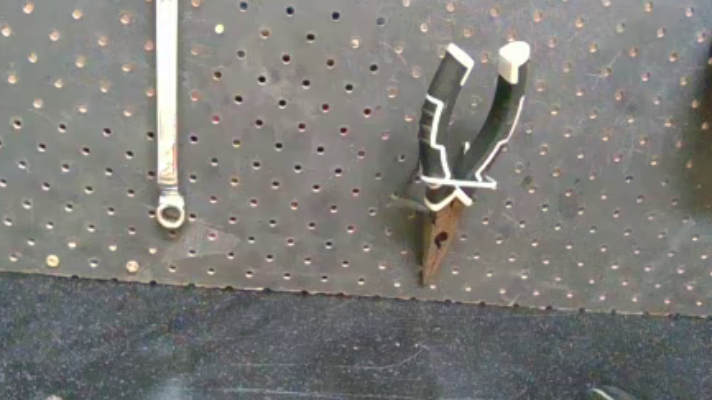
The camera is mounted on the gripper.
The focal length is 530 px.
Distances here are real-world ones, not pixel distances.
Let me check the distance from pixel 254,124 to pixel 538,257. Looks like 21.7 cm.
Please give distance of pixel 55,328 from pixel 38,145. Estimated: 11.1 cm.
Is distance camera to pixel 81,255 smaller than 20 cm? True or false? False
